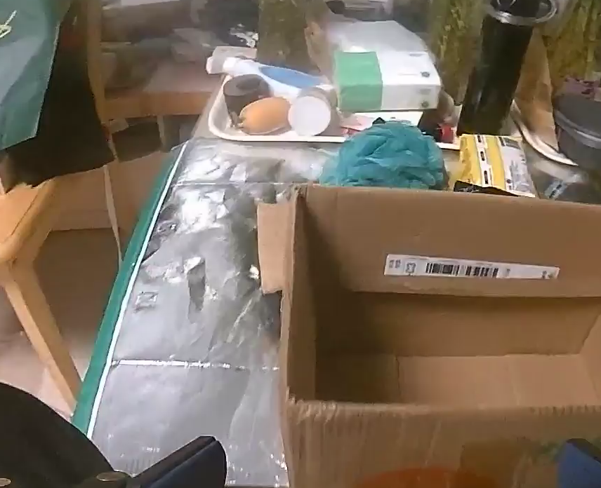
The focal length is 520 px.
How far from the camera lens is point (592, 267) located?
33.7cm

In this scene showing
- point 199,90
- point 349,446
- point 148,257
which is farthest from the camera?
point 199,90

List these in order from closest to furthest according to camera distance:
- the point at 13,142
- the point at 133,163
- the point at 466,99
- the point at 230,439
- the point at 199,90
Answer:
1. the point at 230,439
2. the point at 13,142
3. the point at 466,99
4. the point at 199,90
5. the point at 133,163

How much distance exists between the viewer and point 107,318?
0.463 m

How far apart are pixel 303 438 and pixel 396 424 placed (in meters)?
0.039

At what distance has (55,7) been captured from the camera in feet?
2.036

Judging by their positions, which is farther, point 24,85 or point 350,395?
point 24,85

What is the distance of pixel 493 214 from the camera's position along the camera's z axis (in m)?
0.320

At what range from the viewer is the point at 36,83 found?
1.963 ft

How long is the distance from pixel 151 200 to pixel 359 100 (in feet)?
0.929

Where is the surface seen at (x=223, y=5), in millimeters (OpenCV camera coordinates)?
(-171, -486, 975)

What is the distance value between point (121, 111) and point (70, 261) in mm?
402

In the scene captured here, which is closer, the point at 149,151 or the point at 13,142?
the point at 13,142

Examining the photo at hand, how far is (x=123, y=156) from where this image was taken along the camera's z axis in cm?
108.5

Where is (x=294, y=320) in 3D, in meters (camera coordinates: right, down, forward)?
(-0.003, 0.036, 0.248)

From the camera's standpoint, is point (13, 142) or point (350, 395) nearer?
point (350, 395)

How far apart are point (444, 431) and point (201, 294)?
32.1cm

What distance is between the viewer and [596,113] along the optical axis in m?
0.622

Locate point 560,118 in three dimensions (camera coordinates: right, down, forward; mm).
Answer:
(342, -182, 631)

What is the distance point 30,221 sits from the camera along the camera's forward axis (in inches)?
24.17

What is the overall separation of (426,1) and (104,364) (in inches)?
37.74

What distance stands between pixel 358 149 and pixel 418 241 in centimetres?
19.3

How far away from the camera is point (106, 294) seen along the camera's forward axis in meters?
1.097
